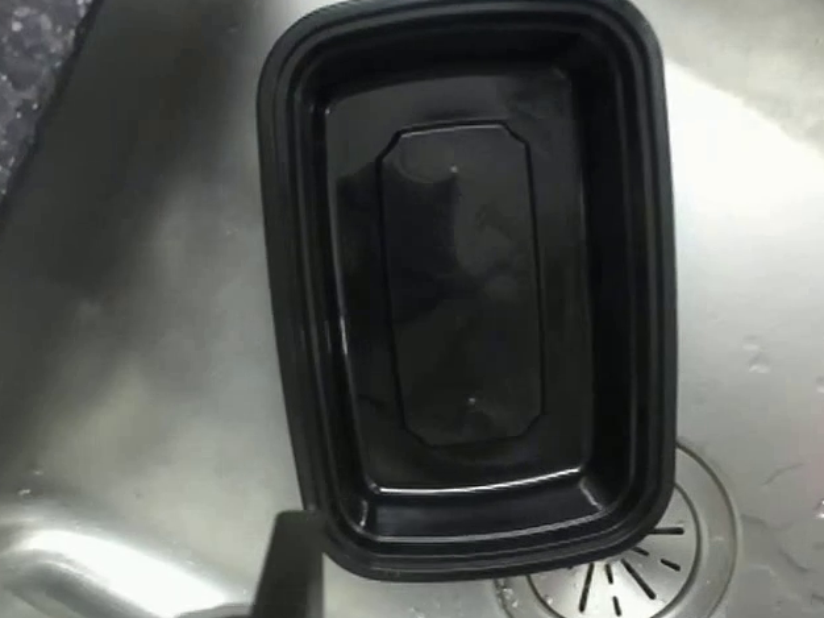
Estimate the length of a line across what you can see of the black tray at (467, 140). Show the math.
Actual size ≈ 15.2 cm
Edge pixels: (273, 295), (673, 265)
Size in pixels = √((673 − 273)² + (295 − 265)²) = 401 px
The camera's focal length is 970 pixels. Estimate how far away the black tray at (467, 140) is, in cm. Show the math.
Distance from the camera = focal length × actual size ÷ size in pixels = 970 × 15.2 ÷ 401 = 36.8 cm
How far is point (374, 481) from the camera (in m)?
0.427
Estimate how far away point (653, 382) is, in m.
0.380
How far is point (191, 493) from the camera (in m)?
0.425
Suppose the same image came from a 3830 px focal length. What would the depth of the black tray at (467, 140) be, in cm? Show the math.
Distance from the camera = focal length × actual size ÷ size in pixels = 3830 × 15.2 ÷ 401 = 145.2 cm
